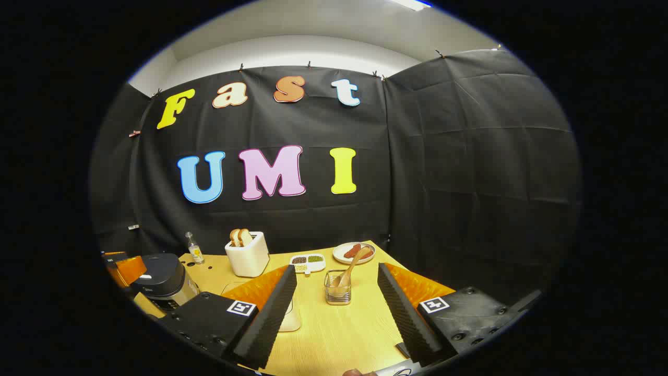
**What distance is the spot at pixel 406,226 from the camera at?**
Estimated at 105cm.

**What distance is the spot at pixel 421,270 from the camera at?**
Estimated at 90cm.

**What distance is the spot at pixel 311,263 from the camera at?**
Estimated at 68cm.

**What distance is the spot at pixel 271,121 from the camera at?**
Estimated at 89cm.

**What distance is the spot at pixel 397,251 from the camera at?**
Estimated at 110cm.

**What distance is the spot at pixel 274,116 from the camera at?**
Estimated at 90cm.

